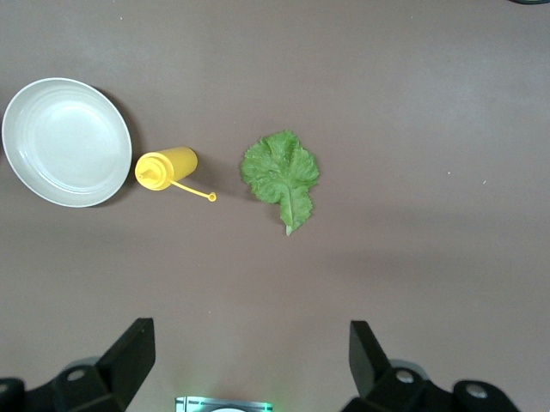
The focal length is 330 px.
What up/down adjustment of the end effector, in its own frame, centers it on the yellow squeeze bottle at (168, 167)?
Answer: Up by 3.1 inches.
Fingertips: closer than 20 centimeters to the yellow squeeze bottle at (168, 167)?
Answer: No.
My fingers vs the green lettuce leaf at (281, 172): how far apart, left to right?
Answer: Right by 0.8 inches.
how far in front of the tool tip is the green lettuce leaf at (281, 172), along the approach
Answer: About 14.9 inches.
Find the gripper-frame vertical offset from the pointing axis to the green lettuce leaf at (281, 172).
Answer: Up by 2.9 inches.
